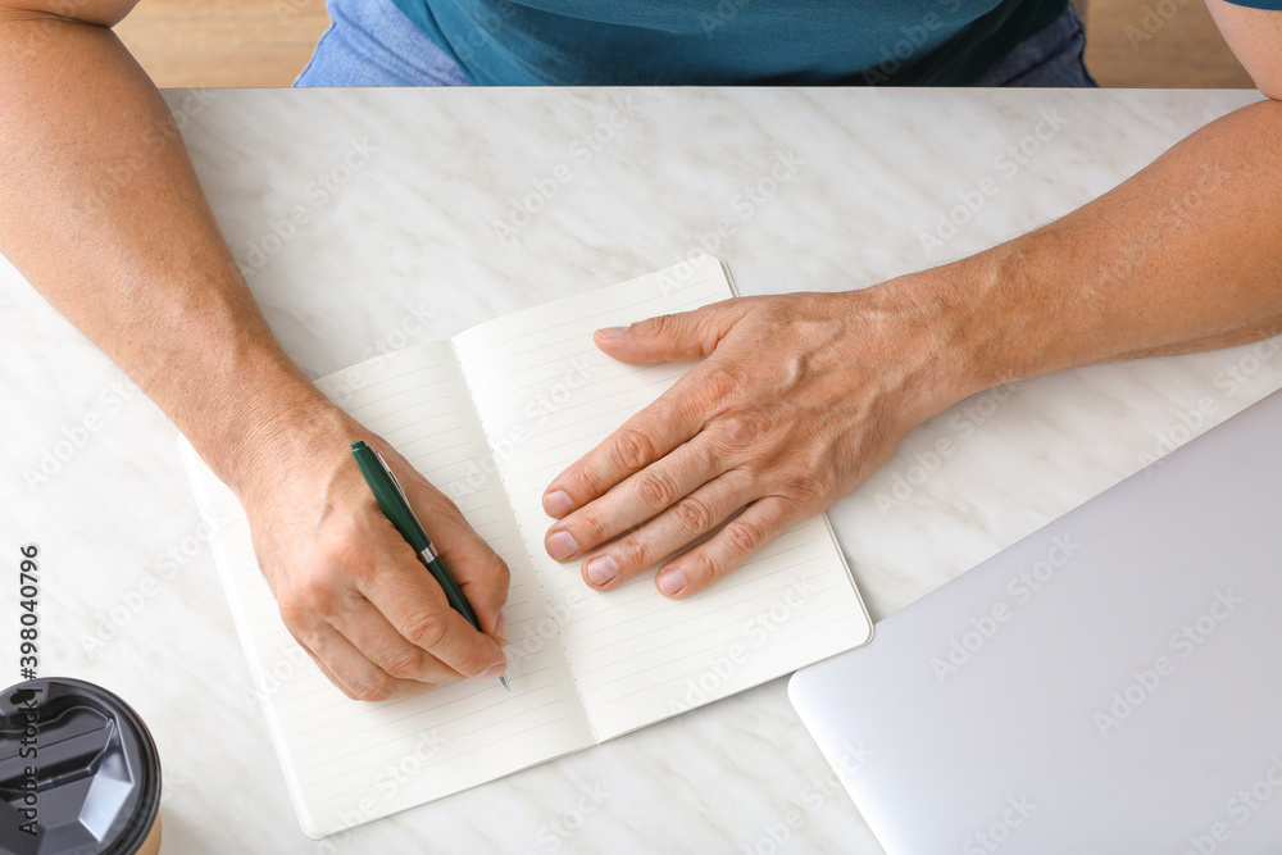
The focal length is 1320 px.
**Distance of the green pen from the lens?**
Around 0.596 meters.

**Looking at this photo, what's the depth of the open notebook?**
Around 0.621 meters.

**please estimate depth for point (x=1180, y=449)**
Around 0.653 meters.

**Along the viewing direction, how far away is point (x=596, y=139)?**
Around 0.714 meters.

